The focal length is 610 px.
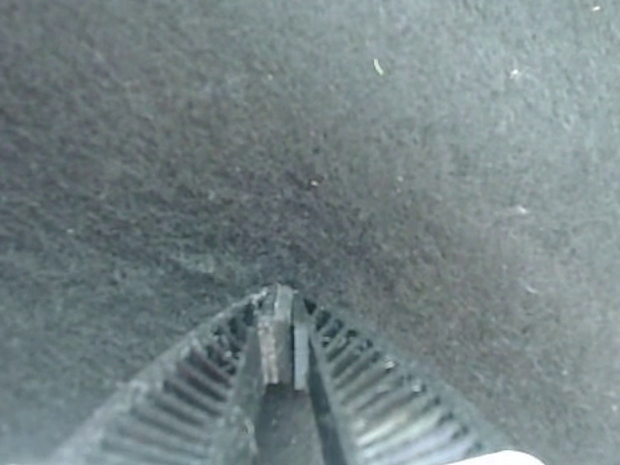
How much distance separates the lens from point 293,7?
4.84 inches

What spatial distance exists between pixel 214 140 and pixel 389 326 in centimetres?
5.6

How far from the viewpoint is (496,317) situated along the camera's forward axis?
0.140 metres

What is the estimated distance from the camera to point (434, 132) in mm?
131

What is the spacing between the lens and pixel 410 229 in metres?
0.134

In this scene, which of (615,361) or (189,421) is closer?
(189,421)

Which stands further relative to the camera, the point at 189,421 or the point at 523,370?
the point at 523,370

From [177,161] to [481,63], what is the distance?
69 millimetres

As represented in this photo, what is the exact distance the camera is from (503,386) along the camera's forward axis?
0.470 ft

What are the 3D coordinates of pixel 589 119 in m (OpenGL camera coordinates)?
(0.063, 0.026, -0.136)

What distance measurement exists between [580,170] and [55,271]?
0.116 m

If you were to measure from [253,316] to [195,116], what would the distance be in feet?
0.139

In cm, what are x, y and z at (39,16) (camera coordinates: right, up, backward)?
(-5.2, 4.2, -11.7)

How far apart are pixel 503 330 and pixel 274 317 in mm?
54

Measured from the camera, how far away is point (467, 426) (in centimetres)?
10.0

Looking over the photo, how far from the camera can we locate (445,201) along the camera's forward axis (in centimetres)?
13.4

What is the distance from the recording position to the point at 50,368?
0.422 feet

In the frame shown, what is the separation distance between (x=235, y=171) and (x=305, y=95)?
22 millimetres

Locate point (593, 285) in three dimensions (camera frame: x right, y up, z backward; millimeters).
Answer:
(66, -12, -142)

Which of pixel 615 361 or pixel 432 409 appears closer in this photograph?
pixel 432 409

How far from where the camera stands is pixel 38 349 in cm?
12.8
